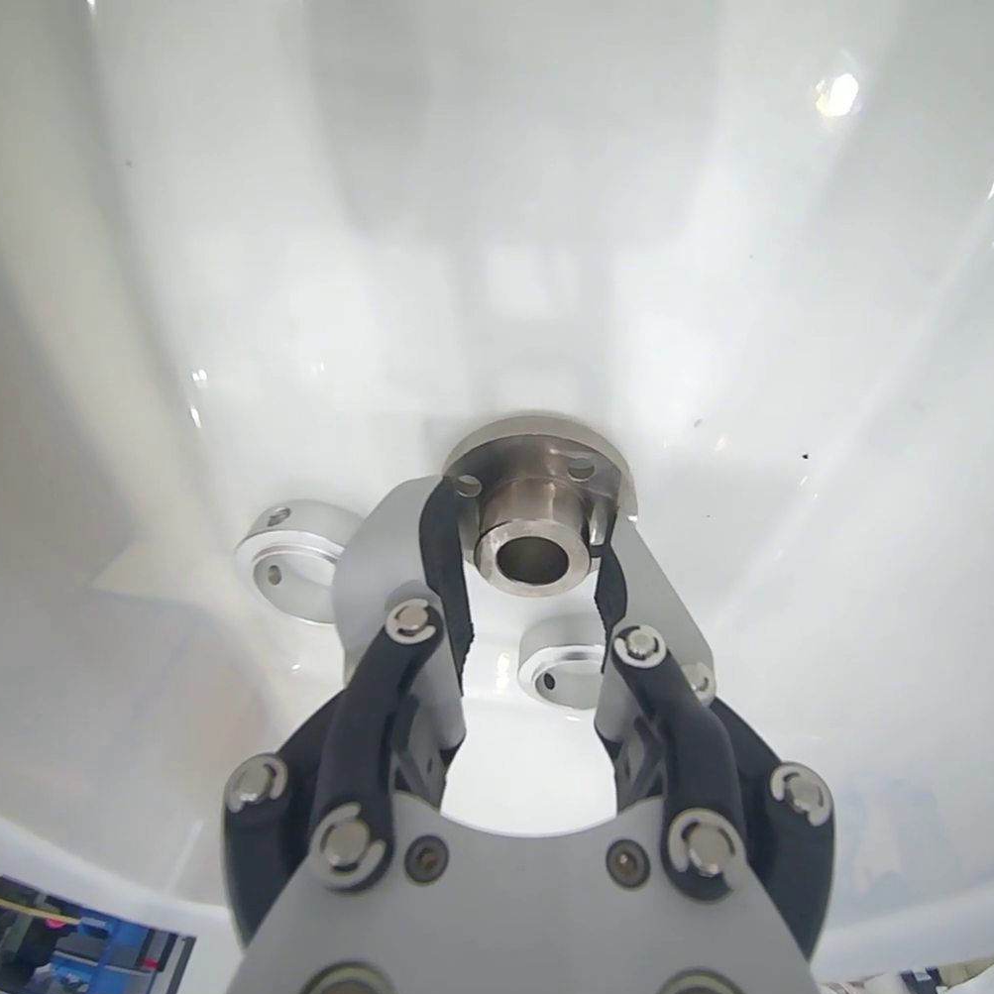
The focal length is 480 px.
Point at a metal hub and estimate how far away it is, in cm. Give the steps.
Position in the image: (539, 485)
Edge pixels: (522, 416), (566, 591)
Size in pixels = sqrt((566 - 522)^2 + (591 - 416)^2) = 180 px
Actual size ≈ 4.8 cm
Depth = focal length * actual size / size in pixels = 480 * 4.8 / 180 = 12.8 cm
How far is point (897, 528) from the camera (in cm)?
13.6
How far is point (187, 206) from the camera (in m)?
0.09
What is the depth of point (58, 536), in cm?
13.1
